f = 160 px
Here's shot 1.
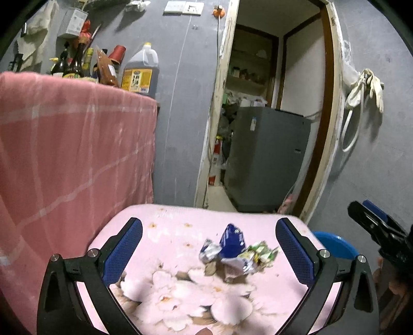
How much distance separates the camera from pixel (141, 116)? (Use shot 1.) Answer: 0.37 m
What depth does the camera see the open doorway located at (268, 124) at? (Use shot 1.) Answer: 1.00 m
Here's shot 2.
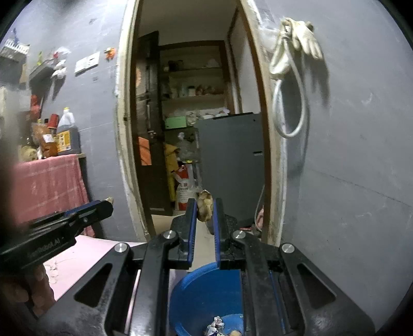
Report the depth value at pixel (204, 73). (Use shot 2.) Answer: 1.81 m
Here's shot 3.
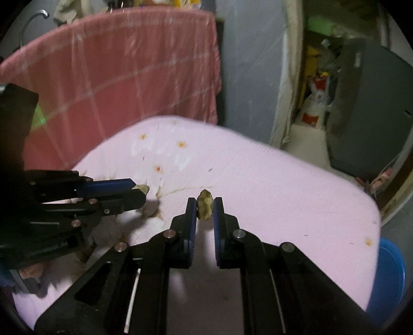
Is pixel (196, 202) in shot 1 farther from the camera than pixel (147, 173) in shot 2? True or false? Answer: false
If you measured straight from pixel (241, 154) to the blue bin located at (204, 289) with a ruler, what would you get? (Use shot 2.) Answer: 0.87 m
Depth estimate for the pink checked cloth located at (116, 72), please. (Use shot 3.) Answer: 0.23 m
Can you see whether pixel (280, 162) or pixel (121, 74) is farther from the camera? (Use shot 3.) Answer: pixel (121, 74)
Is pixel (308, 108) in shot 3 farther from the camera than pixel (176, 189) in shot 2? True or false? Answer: false
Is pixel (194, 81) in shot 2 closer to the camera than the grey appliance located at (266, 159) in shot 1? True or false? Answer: false
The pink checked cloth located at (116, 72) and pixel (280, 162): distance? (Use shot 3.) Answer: 0.31 m
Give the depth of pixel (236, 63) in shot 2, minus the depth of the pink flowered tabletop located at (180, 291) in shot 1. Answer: 1.40 m
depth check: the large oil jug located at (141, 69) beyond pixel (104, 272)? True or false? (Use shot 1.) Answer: true
